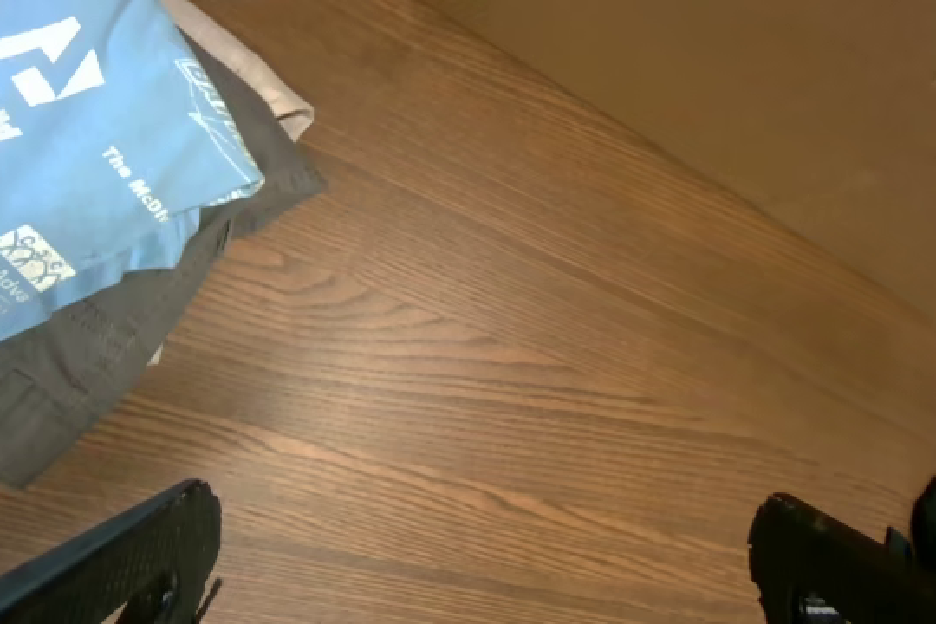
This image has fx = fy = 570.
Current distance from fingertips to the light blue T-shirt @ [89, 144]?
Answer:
~306 millimetres
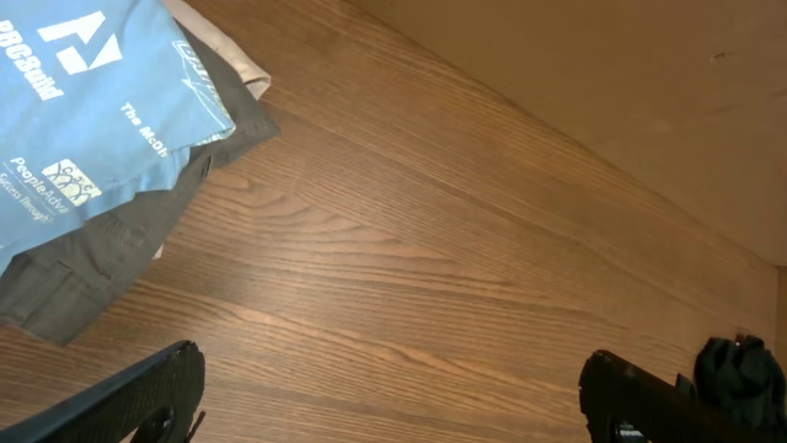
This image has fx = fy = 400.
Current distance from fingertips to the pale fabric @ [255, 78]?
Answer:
~367 millimetres
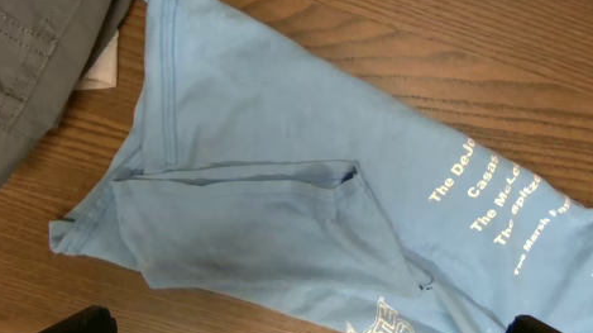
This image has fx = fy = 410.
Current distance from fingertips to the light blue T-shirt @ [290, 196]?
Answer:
~206 millimetres
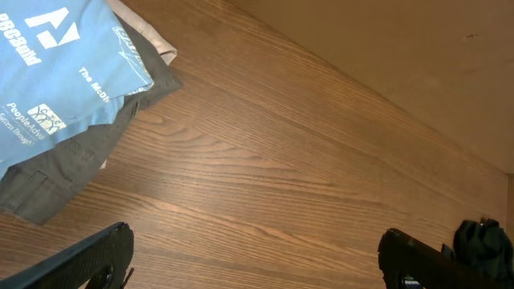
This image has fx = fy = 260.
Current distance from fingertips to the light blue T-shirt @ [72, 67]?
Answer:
~305 millimetres
